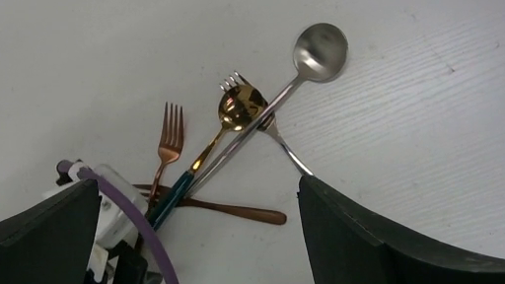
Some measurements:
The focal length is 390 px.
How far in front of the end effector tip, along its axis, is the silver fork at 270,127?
Looks like 15.9 centimeters.
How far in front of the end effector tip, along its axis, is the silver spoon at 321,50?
Looks like 19.2 centimeters.
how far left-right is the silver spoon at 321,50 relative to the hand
Should be 10.1 centimeters to the right.
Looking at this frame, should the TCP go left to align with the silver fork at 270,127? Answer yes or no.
no
